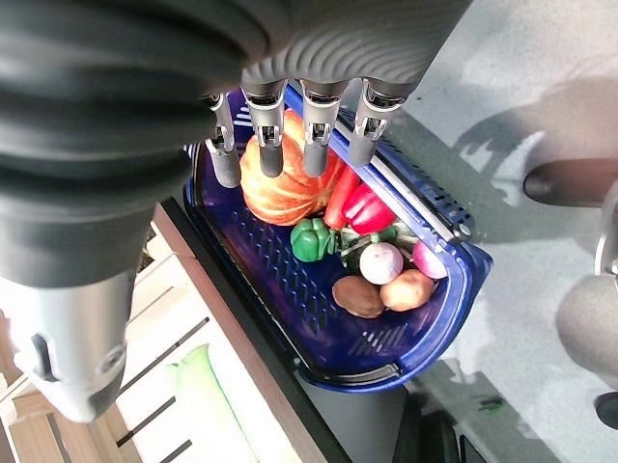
Operator: Okay, the surface at (473, 360) versus the surface at (372, 112): which one's closer to the camera?
Robot: The surface at (372, 112)
Operator: depth from camera for the surface at (414, 111)
Robot: 61.1 centimetres
Operator: Report the depth value at the surface at (571, 143).
Robot: 49.9 centimetres
Operator: Which is nearest the camera out of the surface at (304, 28) and the surface at (283, 318)?
Robot: The surface at (304, 28)
Operator: Please tell me the depth of the surface at (417, 36) as seen from the camera.
Robot: 7.4 centimetres
Operator: What's the spatial distance between the surface at (372, 112) and the surface at (414, 111)?
Robot: 55.5 centimetres
